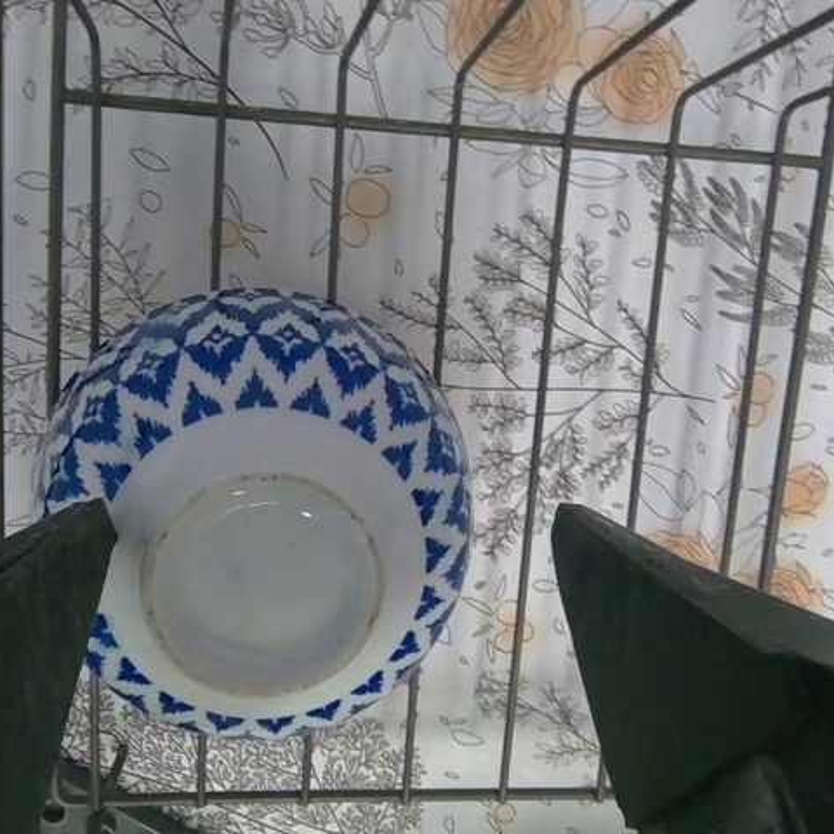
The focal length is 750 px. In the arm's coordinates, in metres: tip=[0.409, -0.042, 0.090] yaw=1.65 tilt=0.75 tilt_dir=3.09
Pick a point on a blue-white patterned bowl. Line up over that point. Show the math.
Blue-white patterned bowl: pixel (258, 430)
Going straight down, the gripper lands at: (329, 518)
Gap right in the image ≈ -0.015 m
Gap up in the image ≈ 0.018 m
Image right, in the arm's axes = (cos(yaw), sin(yaw)) = (cos(1.65), sin(1.65)) = (-0.079, 0.997)
Image up, in the arm's axes = (-sin(yaw), cos(yaw)) = (-0.997, -0.079)
Move = gap right × image right + gap up × image up = -0.015 × (-0.079, 0.997) + 0.018 × (-0.997, -0.079) = (-0.017, -0.016) m
New position = tip + move = (0.409, -0.042) + (-0.017, -0.016) = (0.392, -0.058) m
Length of the move = √((-0.017)² + (-0.016)²) = 0.023 m
Lined up already (within 0.02 m)? 0.023 ≥ 0.02, so no
